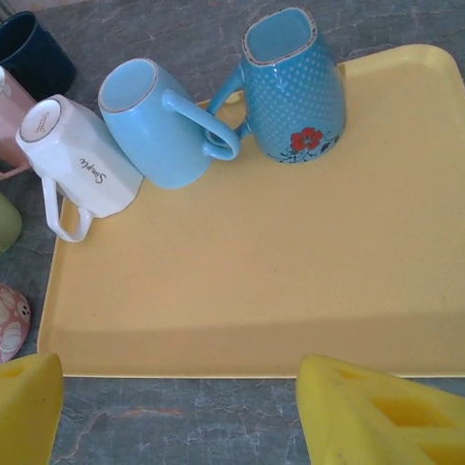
[INFO] L/R of the yellow tray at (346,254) w.r.t. gripper: right
[INFO] the light blue mug at (150,115) left/right of gripper: left
[INFO] the white mug at (73,152) left-right relation to gripper: left
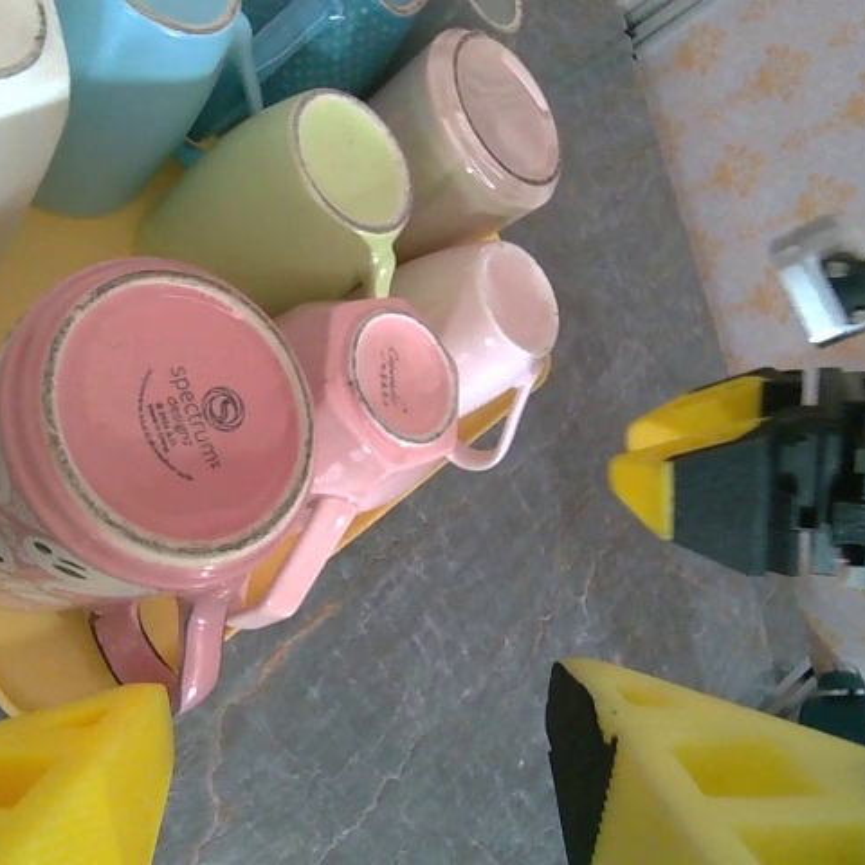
[INFO] L/R of the pink mug at (123,460) w.r.t. gripper: left
[INFO] the light blue mug at (146,58) left/right of gripper: left
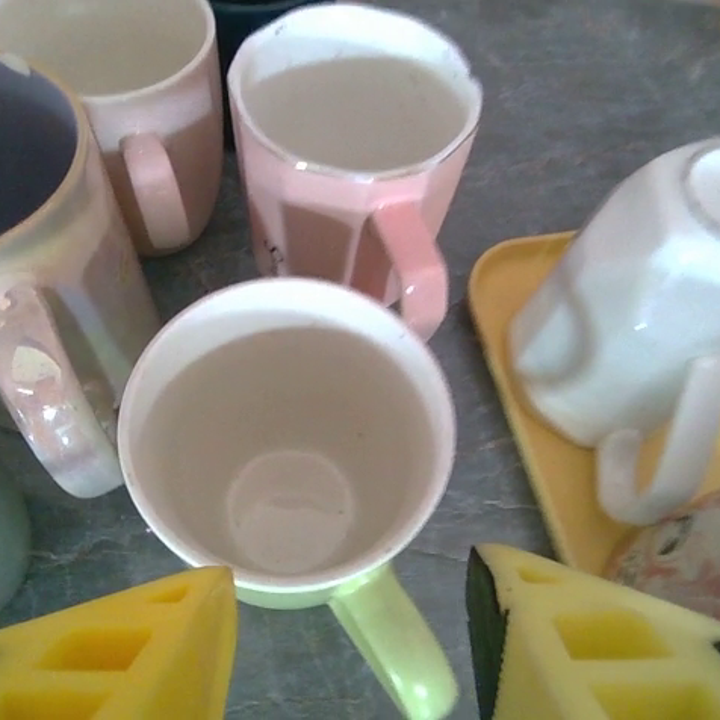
[INFO] L/R of the white mug at (701,266) w.r.t. gripper: right
